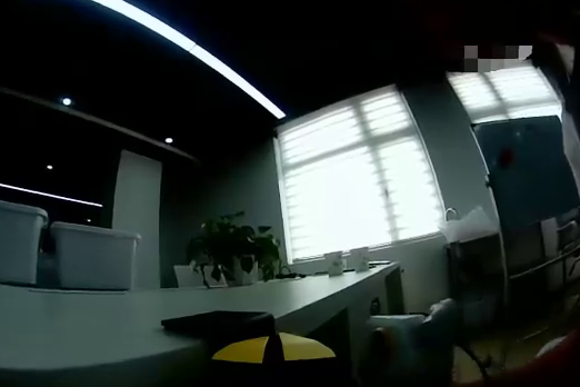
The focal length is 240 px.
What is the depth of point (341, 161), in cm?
244.2
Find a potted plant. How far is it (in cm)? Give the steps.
Location: (230, 246)
Opposite edges: (189, 258), (276, 241)
Span in pixels = √((276 − 189)² + (258 − 241)²) = 89 px
Physical span ≈ 39.1 cm
Depth = focal length × physical span ÷ span in pixels = 240 × 39.1 ÷ 89 = 105.4 cm
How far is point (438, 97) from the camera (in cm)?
184.7
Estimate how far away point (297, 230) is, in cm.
261.6
